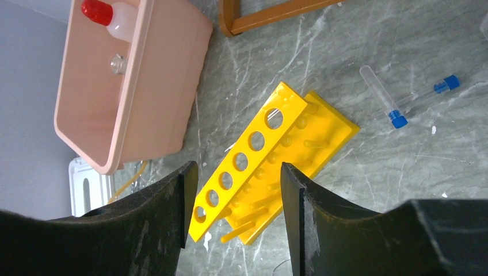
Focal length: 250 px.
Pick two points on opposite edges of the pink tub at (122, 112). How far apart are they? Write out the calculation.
Actual size ≈ 23.3 cm
Edge pixels: (61, 74), (195, 94)
Size in the image = √((195 - 61)² + (94 - 74)²) = 135 px
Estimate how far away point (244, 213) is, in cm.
37.2
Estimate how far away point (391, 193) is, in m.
0.279
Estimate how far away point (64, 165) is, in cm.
71.8
